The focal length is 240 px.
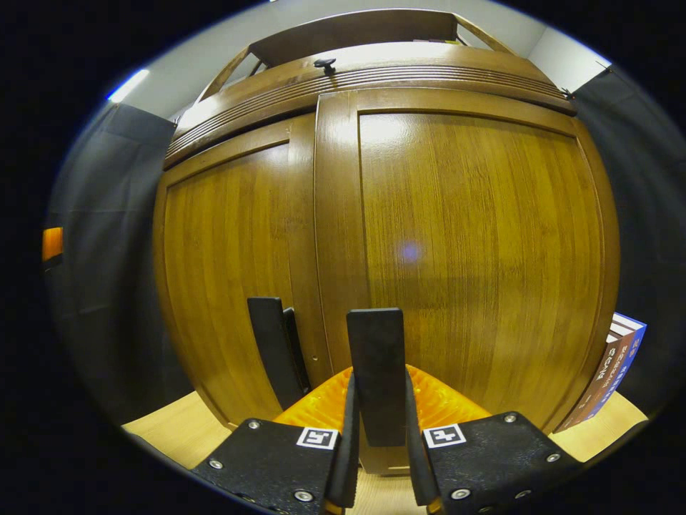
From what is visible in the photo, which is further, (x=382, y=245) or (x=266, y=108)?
(x=266, y=108)

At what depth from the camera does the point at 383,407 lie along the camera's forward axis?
110 mm

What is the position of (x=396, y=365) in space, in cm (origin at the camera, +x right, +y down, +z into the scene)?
(2.9, 6.9, 11.2)

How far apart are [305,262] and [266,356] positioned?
0.099 m

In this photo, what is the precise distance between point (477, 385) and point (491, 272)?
0.123 meters

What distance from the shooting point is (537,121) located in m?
0.114

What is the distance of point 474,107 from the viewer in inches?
5.09

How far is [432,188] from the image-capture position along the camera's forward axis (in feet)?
0.499

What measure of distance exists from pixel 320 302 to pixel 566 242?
22.1cm

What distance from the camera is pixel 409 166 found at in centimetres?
15.5

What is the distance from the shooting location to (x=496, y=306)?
0.146m

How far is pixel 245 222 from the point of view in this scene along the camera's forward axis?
0.711ft

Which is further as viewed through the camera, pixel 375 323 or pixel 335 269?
pixel 335 269

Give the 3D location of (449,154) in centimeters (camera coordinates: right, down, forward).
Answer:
(8.0, -9.2, 14.6)

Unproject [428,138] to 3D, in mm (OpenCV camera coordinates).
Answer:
(64, -108, 148)

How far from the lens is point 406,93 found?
0.142 m

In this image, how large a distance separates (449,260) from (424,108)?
145 millimetres

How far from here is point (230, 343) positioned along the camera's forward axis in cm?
24.0

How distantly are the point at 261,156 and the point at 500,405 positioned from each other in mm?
391

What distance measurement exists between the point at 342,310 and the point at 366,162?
5.05 inches

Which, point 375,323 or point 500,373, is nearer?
point 375,323
